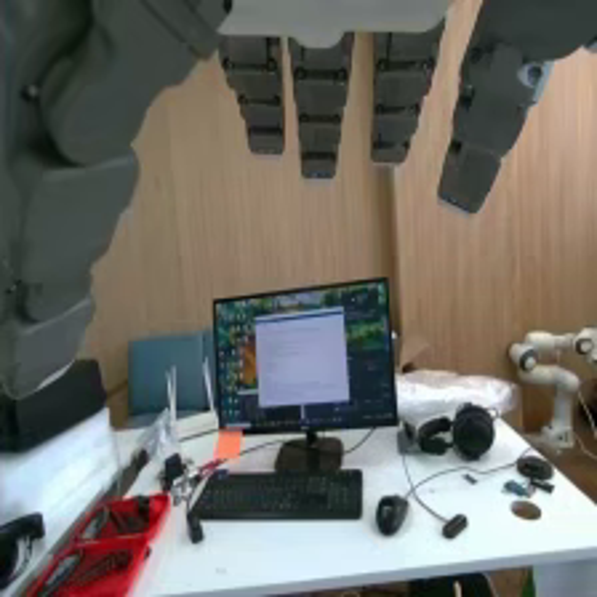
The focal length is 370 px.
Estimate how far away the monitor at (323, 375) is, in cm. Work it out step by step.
Real size ≈ 54.0 cm
Opposite edges: (216, 384), (392, 370)
Size in pixels = √((392 - 216)² + (384 - 370)²) = 177 px
Distance from the camera = focal length · real size / size in pixels = 370 · 54.0 / 177 = 112.9 cm
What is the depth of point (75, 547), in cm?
86.1
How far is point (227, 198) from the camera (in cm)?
265.3
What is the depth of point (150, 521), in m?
0.930
